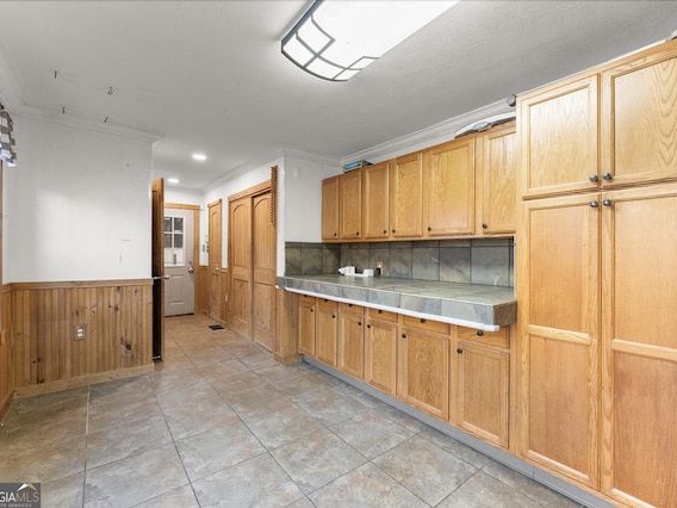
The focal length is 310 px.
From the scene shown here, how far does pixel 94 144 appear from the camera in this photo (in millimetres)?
3115

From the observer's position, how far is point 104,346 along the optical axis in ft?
10.5

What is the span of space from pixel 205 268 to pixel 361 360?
445cm

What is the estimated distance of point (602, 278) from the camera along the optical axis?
1.50 metres

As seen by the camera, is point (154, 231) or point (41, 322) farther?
point (154, 231)

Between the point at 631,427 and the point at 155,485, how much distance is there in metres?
2.41

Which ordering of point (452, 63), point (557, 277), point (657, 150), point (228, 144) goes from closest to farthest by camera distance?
point (657, 150) < point (557, 277) < point (452, 63) < point (228, 144)

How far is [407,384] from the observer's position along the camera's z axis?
245 centimetres

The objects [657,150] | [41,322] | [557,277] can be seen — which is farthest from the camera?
[41,322]

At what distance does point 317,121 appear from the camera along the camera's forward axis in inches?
116

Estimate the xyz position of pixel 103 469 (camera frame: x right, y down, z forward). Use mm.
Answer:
(-1375, 1260, 1878)

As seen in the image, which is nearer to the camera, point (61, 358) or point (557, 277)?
point (557, 277)

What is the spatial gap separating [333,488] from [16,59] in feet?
10.7

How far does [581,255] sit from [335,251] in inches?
114

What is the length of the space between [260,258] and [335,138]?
1920 millimetres

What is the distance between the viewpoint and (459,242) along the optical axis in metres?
2.84

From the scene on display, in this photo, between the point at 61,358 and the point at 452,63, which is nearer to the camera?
the point at 452,63

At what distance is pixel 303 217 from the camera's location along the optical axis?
3.87 meters

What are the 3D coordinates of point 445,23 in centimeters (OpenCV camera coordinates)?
(56, -121, 163)

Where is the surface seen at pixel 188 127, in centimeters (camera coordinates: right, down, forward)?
(-148, -126, 315)

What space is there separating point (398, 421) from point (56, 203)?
3.55 meters

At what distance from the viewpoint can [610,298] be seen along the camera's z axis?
1.47 meters

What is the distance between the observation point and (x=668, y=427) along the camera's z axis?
132 cm
